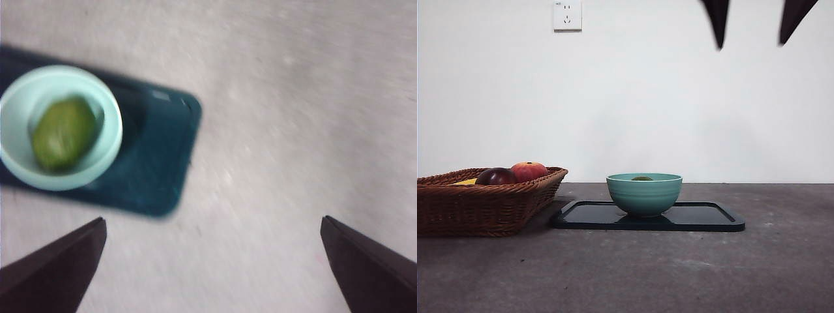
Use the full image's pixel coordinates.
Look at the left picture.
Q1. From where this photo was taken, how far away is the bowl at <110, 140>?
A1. 32.0cm

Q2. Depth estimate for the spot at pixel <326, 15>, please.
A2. 40.9cm

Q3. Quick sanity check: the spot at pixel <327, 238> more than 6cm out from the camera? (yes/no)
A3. Yes

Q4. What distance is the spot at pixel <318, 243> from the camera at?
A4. 38.0cm

